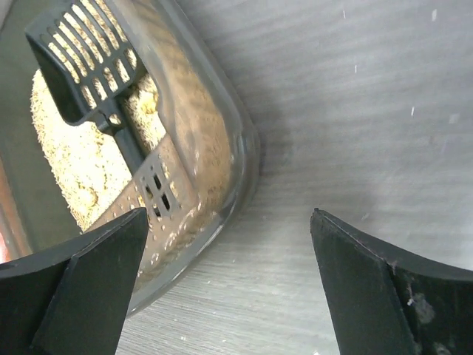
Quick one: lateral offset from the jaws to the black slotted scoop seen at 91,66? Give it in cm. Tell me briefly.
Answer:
13.9 centimetres to the left or so.
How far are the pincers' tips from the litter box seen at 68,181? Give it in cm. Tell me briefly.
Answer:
Looks like 25.3 centimetres.
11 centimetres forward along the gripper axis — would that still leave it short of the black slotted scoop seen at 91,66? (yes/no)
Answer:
Yes.
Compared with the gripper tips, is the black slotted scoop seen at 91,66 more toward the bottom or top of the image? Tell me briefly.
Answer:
The black slotted scoop seen at 91,66 is closer to the top edge than the gripper tips.
